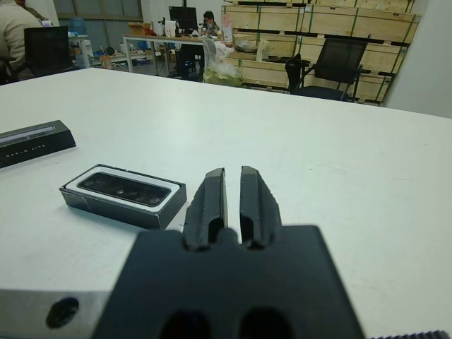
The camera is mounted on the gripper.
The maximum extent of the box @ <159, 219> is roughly 108 millimetres.
